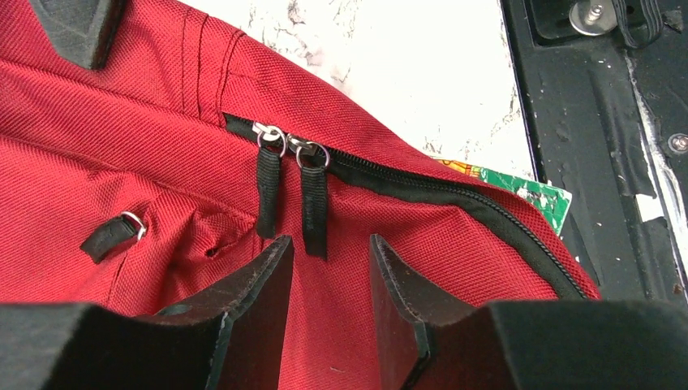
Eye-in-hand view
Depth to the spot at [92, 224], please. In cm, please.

15.5 cm

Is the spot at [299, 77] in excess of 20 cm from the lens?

No

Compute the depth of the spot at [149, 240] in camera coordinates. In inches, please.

5.8 in

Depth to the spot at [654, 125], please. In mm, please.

213 mm

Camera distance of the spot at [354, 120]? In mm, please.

145 mm

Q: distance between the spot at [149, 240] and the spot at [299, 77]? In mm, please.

93 mm

